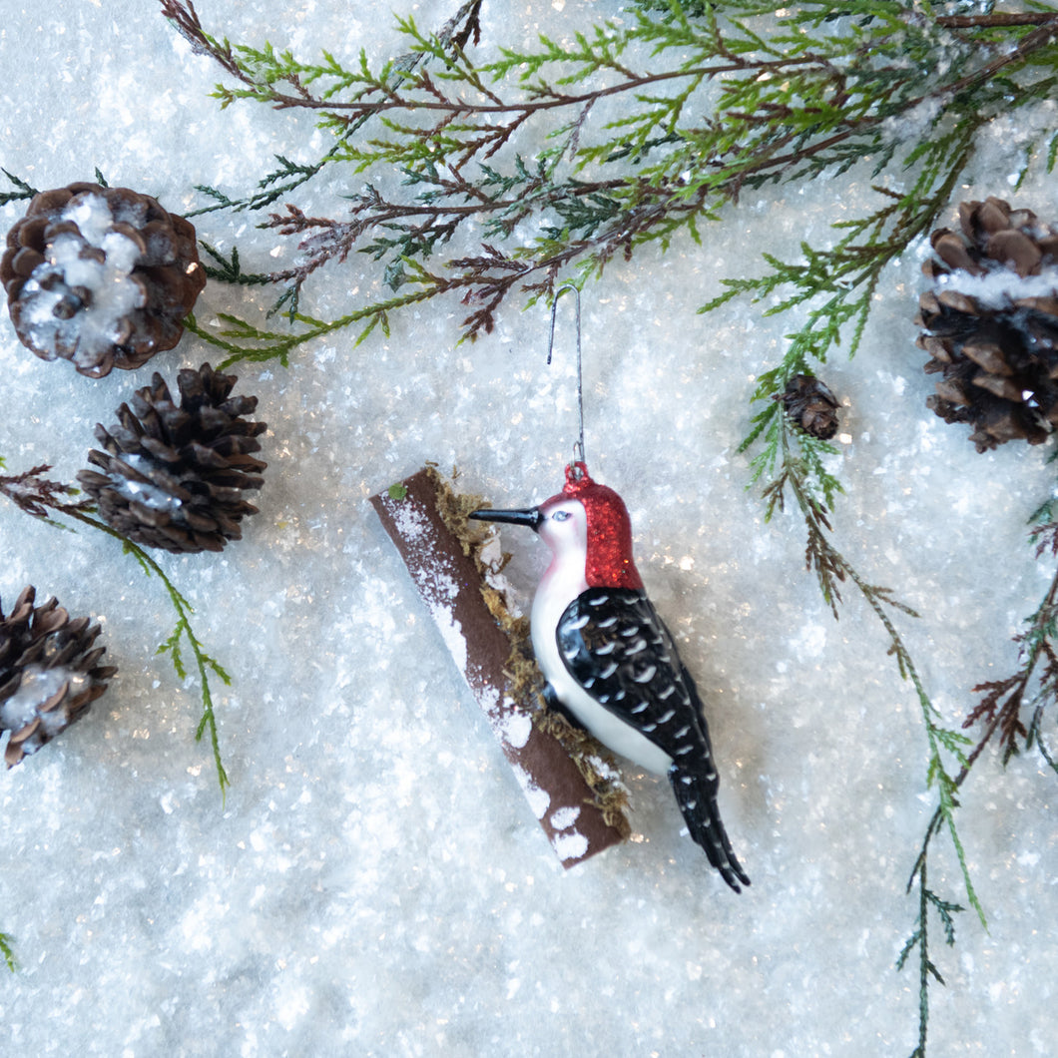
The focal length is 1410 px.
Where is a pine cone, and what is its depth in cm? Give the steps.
Location: (179, 463)
Endpoints: (130, 538), (234, 376)
Size in pixels = √((234 - 130)² + (538 - 376)²) = 193 px
Actual size ≈ 4.9 cm
Depth = focal length · actual size / size in pixels = 1410 · 4.9 / 193 = 35.8 cm
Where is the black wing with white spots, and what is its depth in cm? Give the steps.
Location: (650, 701)
Endpoints: (588, 588), (747, 884)
Size in pixels = √((747 - 588)² + (884 - 588)²) = 336 px
Actual size ≈ 8.3 cm
Depth = focal length · actual size / size in pixels = 1410 · 8.3 / 336 = 34.8 cm
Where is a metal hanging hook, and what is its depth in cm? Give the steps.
Location: (579, 369)
Endpoints: (564, 282), (579, 469)
Size in pixels = √((579 - 564)² + (469 - 282)²) = 188 px
Actual size ≈ 5.0 cm
Depth = focal length · actual size / size in pixels = 1410 · 5.0 / 188 = 37.5 cm
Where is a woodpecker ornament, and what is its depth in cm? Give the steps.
Location: (620, 655)
Endpoints: (547, 499), (735, 889)
Size in pixels = √((735 - 547)² + (889 - 499)²) = 433 px
Actual size ≈ 10.8 cm
Depth = focal length · actual size / size in pixels = 1410 · 10.8 / 433 = 35.2 cm
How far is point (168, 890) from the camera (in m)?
0.38
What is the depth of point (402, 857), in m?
0.38
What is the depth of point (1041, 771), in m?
0.38
